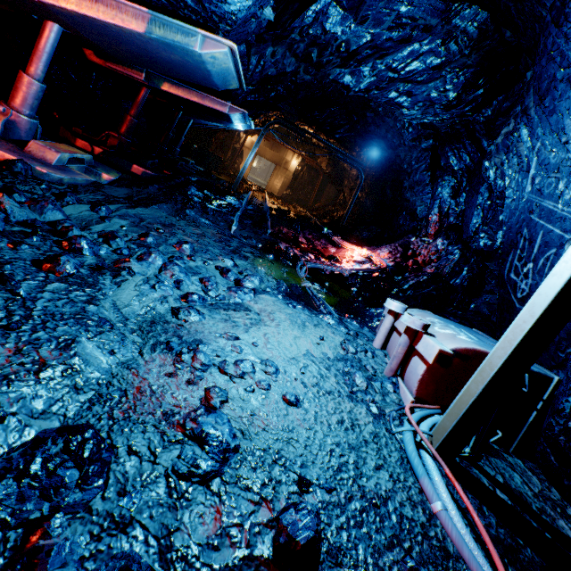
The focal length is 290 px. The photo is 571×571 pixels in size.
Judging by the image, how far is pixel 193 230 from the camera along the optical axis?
4543 mm

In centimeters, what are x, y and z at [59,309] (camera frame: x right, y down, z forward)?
(-130, 14, 164)

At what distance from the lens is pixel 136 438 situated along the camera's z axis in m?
1.25

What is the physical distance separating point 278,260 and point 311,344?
10.1 feet

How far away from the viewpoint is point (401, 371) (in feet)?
10.1

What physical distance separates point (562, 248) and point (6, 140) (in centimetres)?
661

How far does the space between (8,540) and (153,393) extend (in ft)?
2.32

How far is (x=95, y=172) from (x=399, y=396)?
505cm

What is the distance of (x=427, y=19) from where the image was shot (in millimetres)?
4098

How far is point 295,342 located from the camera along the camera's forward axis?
9.08 ft

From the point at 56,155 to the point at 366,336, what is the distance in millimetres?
4616

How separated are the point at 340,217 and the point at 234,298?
517 inches

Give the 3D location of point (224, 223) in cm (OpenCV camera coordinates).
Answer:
(-129, -131, 605)

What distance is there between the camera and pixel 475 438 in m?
2.19

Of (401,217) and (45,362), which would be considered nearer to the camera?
(45,362)

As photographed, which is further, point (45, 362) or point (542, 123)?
point (542, 123)

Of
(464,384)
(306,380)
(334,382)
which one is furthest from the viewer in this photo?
(464,384)

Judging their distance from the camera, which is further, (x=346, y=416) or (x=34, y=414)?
(x=346, y=416)

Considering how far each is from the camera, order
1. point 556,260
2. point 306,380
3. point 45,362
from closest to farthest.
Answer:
point 45,362 → point 306,380 → point 556,260

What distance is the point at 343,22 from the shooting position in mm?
4203

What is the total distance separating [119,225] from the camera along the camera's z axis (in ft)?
11.1

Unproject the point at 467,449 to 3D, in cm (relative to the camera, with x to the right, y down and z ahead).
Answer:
(146, 132, 230)

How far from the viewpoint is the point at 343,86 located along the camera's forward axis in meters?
4.97
